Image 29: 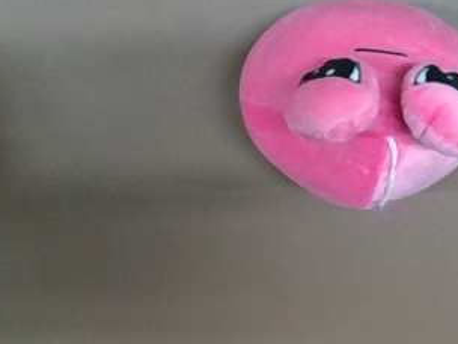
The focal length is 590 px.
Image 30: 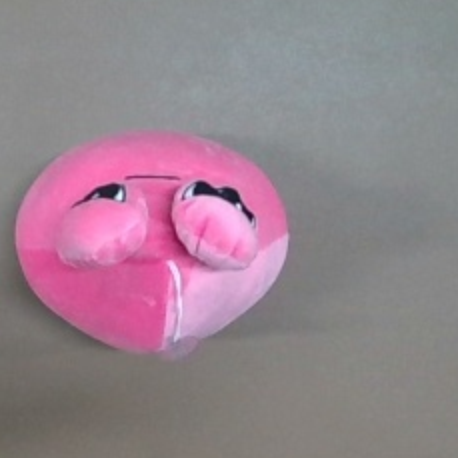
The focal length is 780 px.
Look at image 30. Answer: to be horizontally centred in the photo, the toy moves right.
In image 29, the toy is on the right.
